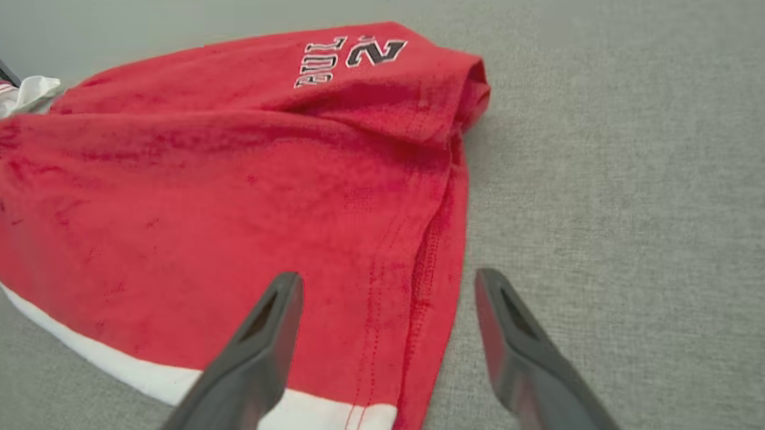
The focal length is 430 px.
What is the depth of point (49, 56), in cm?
98.4
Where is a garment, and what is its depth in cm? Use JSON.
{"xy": [237, 161], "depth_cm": 22.3}
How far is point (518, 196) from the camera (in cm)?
19.8
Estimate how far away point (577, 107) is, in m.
0.22
